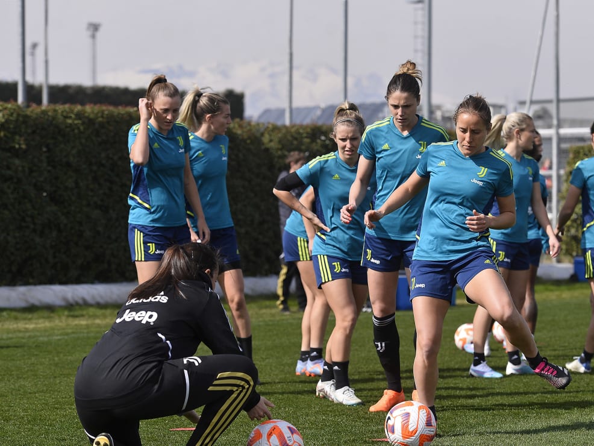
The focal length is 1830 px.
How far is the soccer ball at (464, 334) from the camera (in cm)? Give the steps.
Edge pixels: (463, 323), (463, 349)
True size: about 27.0 cm
Apparent size = 349 - 323 = 26 px
Distance = focal length * true size / apparent size = 1830 * 27.0 / 26 = 1900.4 cm
